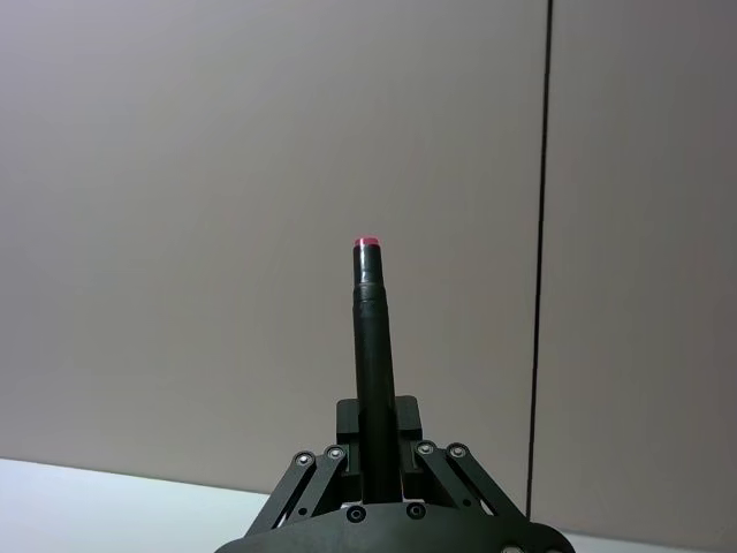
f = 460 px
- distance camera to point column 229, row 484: 52.9 cm.
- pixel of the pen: column 371, row 334
